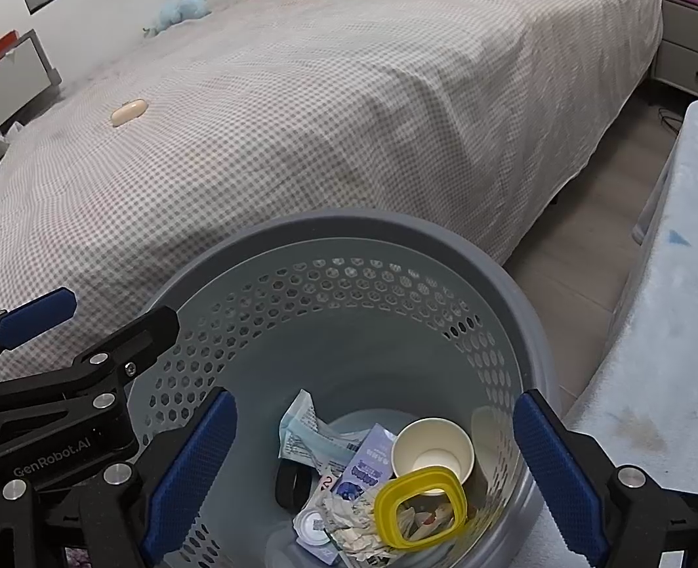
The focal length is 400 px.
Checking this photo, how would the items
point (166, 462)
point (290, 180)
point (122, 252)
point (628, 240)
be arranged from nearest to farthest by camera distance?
point (166, 462) → point (122, 252) → point (290, 180) → point (628, 240)

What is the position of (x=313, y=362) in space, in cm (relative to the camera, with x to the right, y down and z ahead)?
(-3.2, 7.2, 36.4)

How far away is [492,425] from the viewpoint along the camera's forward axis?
24.3 cm

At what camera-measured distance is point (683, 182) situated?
239 mm

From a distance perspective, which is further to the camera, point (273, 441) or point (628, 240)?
point (628, 240)

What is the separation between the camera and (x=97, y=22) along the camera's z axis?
1.085 meters

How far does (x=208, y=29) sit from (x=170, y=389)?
2.979 feet

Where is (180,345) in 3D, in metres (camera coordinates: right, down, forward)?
(-0.124, 0.044, 0.276)

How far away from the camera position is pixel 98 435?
0.094 metres

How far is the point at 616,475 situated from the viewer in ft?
0.209

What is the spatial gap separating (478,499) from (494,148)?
413mm

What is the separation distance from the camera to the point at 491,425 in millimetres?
248

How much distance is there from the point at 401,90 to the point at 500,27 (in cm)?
20.3

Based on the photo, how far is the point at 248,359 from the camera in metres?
0.333

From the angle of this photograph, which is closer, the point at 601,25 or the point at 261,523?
the point at 261,523

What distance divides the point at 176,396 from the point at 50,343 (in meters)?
0.110

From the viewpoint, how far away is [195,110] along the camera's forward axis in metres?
0.358

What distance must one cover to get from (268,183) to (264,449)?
252mm

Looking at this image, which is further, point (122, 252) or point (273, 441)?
point (273, 441)

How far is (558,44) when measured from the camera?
0.490 metres

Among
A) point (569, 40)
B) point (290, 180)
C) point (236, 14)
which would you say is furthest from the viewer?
point (236, 14)

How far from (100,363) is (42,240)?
24.2 cm

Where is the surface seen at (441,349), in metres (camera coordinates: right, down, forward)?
(0.069, 0.050, 0.296)
